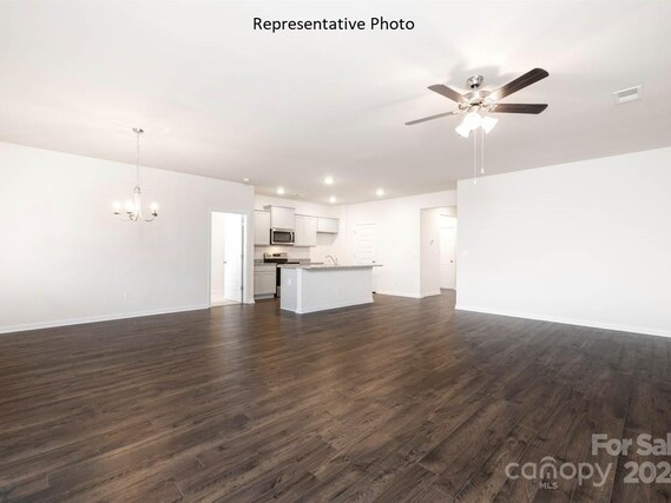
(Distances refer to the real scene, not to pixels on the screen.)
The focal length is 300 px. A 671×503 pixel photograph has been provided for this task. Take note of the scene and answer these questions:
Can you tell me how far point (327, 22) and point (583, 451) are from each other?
335cm

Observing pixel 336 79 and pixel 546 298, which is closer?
pixel 336 79

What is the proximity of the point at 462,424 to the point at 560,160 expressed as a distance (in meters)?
5.20

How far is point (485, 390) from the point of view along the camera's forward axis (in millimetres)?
2789

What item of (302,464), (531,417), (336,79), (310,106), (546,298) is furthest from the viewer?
(546,298)

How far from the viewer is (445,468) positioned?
1.79 meters

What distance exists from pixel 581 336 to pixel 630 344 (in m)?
0.53

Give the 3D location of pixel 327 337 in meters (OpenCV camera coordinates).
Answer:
(-0.13, 1.28, 4.50)

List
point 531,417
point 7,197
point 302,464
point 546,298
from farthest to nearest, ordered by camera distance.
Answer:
1. point 546,298
2. point 7,197
3. point 531,417
4. point 302,464

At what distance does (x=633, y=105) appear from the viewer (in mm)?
3275

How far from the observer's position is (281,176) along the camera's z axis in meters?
6.39

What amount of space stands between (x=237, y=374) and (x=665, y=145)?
267 inches

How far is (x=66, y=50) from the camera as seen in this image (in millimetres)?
2407

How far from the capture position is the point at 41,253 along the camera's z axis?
191 inches

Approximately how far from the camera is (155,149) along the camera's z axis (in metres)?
4.75

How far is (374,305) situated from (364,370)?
13.1ft

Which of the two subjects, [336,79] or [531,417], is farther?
[336,79]

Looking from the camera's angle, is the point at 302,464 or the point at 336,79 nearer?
the point at 302,464

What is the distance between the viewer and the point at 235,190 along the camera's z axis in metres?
7.14

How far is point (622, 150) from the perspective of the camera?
476cm

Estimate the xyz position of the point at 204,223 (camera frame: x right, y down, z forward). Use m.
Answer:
(-2.87, -0.62, 6.64)

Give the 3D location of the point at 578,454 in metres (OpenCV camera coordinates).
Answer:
(1.55, 1.29, 1.93)

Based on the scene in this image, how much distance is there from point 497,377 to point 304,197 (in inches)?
279
